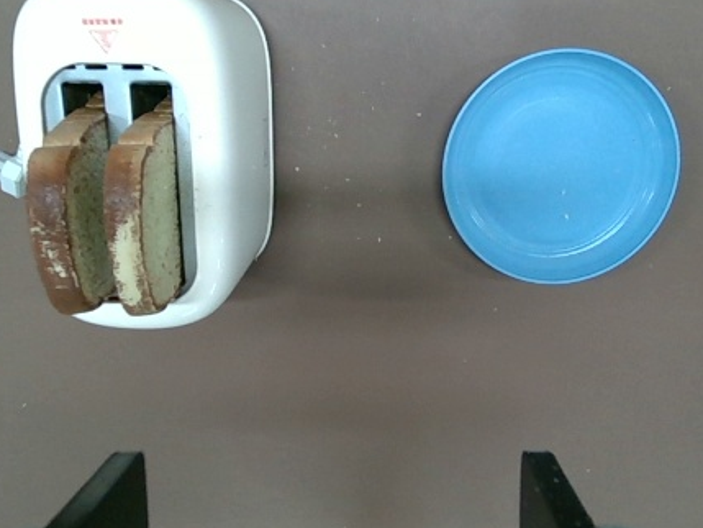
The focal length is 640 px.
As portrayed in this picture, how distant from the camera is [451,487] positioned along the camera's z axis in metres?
0.65

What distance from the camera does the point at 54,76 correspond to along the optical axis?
37.6 cm

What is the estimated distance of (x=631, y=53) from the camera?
0.51 metres

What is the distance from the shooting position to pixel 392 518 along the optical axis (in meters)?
0.67

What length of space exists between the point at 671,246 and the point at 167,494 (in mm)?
546

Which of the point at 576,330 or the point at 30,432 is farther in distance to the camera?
the point at 30,432

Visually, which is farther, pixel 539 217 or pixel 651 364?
pixel 651 364

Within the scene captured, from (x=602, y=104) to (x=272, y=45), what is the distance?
0.919 feet

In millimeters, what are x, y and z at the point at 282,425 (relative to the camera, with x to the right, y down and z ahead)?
(-67, 157, 634)

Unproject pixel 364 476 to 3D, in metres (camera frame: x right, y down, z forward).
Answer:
(0.014, 0.212, 0.650)

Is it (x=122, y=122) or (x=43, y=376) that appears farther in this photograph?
(x=43, y=376)

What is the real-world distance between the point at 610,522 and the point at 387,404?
26.8cm

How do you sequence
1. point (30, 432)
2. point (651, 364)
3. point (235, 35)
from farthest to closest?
point (30, 432) > point (651, 364) > point (235, 35)

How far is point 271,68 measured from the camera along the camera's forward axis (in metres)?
0.52

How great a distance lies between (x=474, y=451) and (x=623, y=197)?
0.936ft

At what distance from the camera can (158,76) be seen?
0.38 metres

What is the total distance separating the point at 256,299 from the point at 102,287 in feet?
0.72

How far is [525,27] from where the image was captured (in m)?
0.51

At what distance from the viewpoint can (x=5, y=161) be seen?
1.765 ft

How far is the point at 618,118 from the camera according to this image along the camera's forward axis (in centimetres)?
52.1

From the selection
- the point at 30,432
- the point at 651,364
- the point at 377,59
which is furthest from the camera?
the point at 30,432

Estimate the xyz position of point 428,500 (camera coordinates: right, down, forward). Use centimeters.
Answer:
(7.9, 24.0, 65.7)

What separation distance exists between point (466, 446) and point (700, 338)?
246 mm
